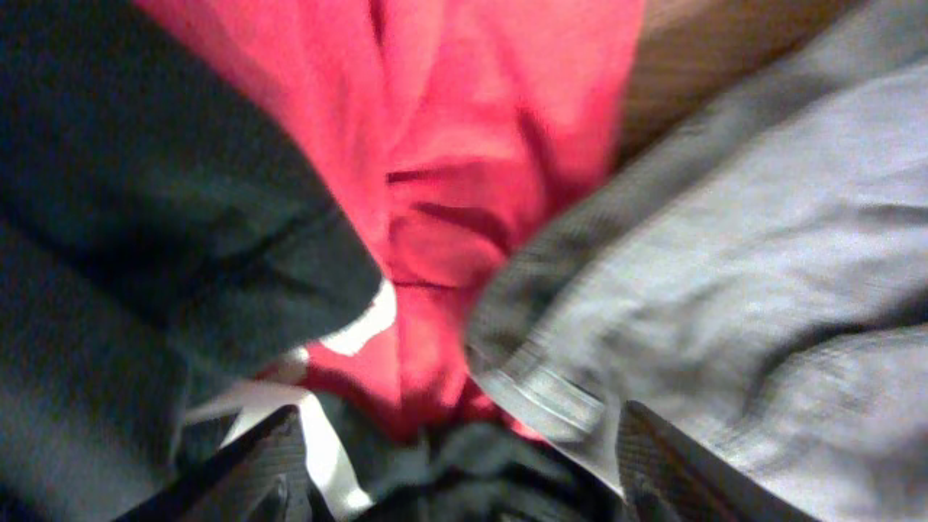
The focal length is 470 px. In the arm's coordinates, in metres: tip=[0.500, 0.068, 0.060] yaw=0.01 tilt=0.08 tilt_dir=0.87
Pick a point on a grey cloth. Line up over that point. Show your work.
Grey cloth: pixel (717, 297)
Where the gripper would land: (453, 297)
Error right in the image ≈ 0.088 m
Error up in the image ≈ -0.003 m
Image right, in the arm's axes = (cos(yaw), sin(yaw)) = (cos(0.01), sin(0.01)) = (1.000, 0.010)
Image up, in the arm's axes = (-sin(yaw), cos(yaw)) = (-0.010, 1.000)
Move = error right × image right + error up × image up = 0.088 × (1.000, 0.010) + (-0.003) × (-0.010, 1.000) = (0.088, -0.002) m
Goal = tip + move = (0.500, 0.068) + (0.088, -0.002) = (0.588, 0.066) m
Distance to move = √(0.088² + (-0.002)²) = 0.088 m
Lined up to begin with (within 0.02 m)? 0.088 ≥ 0.02, so no
